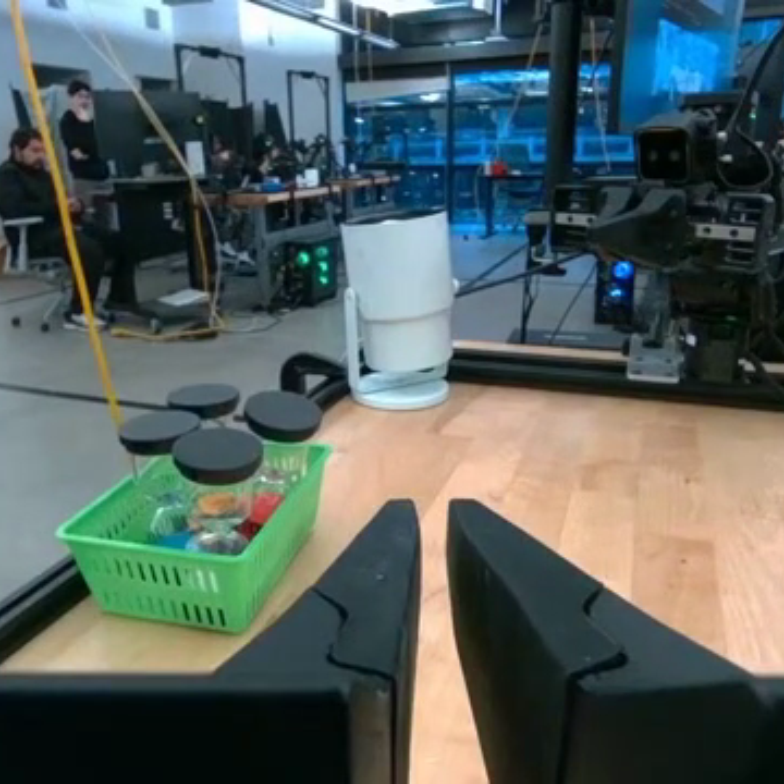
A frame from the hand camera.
Q1. my fingertips and the small hourglass at x=149, y=434: how far apart?
A1. 30.4cm

